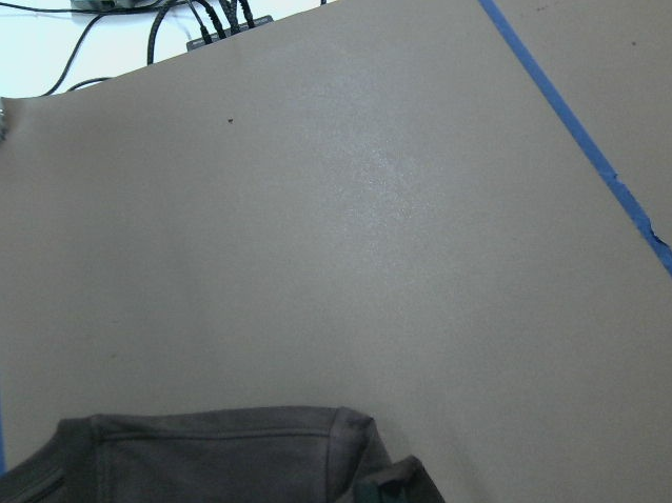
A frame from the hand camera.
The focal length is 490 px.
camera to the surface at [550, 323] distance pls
The surface at [550, 323] sits about 27.8cm away.

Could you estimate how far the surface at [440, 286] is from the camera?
Roughly 29.1cm.

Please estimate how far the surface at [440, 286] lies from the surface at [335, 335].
Somewhere around 6.9cm.

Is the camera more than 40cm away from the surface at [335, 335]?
No.

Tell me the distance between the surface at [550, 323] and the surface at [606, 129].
I get 14.4cm.

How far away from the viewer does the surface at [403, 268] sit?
Roughly 29.8cm.

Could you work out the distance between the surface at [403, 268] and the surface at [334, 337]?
Around 5.9cm.

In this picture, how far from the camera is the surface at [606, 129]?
32.5cm or so.

